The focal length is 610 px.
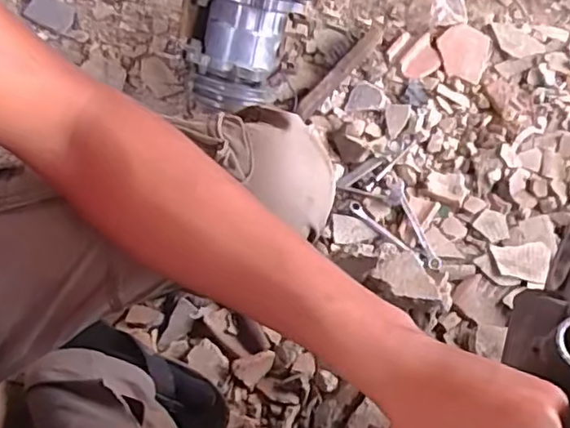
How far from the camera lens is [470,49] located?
3.387ft

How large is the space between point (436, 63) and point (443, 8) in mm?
103

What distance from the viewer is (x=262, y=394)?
0.813 metres

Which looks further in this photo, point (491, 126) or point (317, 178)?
point (491, 126)

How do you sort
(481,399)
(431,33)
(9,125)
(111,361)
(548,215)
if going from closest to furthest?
(481,399)
(9,125)
(111,361)
(548,215)
(431,33)

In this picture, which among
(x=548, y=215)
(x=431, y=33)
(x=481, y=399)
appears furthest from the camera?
(x=431, y=33)

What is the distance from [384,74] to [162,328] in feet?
1.758

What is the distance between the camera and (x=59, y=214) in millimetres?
421

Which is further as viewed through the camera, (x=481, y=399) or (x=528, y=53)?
(x=528, y=53)

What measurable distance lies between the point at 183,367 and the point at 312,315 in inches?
19.56

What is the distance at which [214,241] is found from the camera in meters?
0.338

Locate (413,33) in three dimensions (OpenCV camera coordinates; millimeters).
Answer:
(218, -306, 1031)

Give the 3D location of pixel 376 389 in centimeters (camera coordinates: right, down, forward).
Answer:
(4.8, 9.1, 31.7)

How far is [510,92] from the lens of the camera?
3.309 feet

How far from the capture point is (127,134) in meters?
0.348

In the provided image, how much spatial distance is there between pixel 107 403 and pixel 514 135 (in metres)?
0.715

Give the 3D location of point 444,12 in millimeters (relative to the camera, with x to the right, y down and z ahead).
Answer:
(272, -342, 1032)

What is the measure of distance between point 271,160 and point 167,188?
0.089m

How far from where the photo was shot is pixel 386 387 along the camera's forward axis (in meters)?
0.312

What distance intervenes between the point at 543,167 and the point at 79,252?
0.770m

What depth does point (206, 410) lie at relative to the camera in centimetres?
73.9

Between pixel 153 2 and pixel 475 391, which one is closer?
pixel 475 391

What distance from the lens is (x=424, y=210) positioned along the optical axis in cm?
90.9
